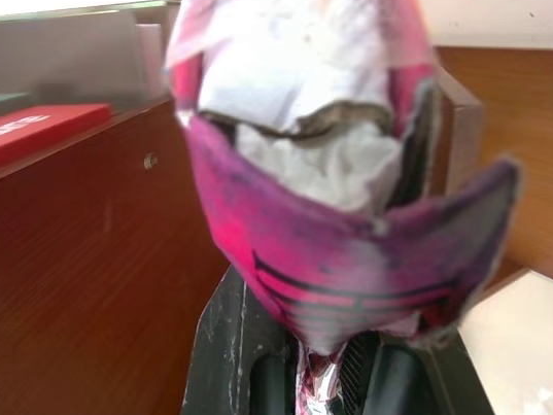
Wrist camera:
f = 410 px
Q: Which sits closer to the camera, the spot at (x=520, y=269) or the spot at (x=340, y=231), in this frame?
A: the spot at (x=340, y=231)
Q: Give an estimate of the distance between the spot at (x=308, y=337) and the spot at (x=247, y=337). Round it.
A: 0.01 metres
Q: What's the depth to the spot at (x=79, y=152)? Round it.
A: 0.14 metres
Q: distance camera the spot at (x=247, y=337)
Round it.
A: 0.06 metres
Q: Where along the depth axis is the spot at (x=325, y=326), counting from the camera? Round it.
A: 0.06 metres
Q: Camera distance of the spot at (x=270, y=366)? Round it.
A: 0.06 metres
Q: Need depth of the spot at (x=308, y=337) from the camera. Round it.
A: 0.06 metres
